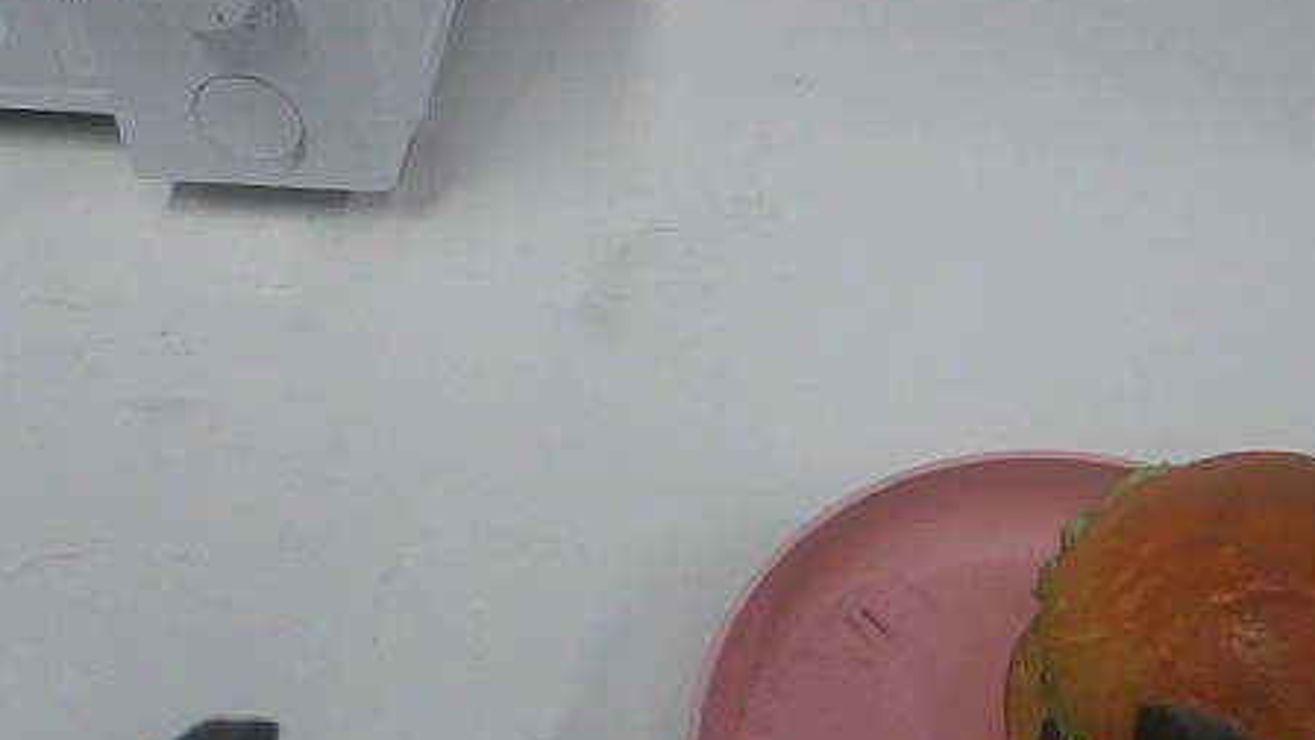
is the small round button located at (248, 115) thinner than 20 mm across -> no
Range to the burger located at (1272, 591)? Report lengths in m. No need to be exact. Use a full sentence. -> The z-distance from the camera to the burger located at (1272, 591) is 0.29 m.
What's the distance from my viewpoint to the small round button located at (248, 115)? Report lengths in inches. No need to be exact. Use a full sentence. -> In this image, the depth of the small round button located at (248, 115) is roughly 20 in.
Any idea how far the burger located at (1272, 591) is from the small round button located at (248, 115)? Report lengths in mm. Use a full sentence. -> The actual distance between the burger located at (1272, 591) and the small round button located at (248, 115) is close to 364 mm.
